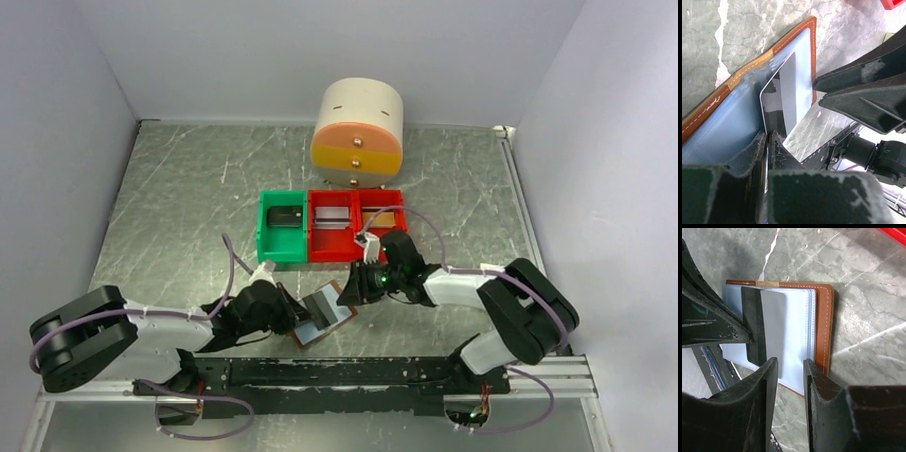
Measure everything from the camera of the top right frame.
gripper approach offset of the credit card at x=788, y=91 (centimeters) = 3.7
